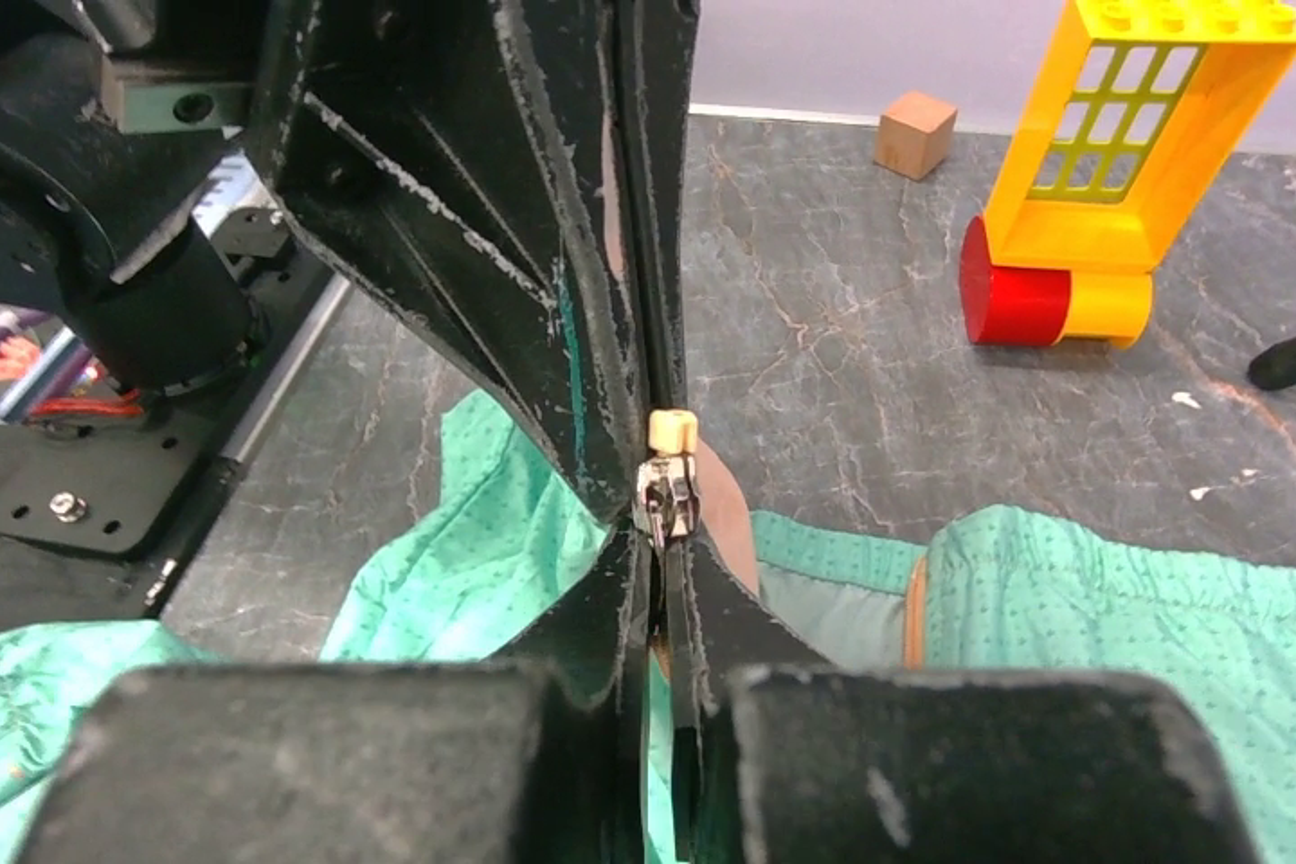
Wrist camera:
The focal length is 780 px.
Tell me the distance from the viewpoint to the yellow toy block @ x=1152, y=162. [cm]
28.9

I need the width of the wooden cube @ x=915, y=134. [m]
0.040

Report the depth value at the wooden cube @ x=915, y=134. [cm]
39.8

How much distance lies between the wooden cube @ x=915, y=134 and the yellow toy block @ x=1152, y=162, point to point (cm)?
13.3

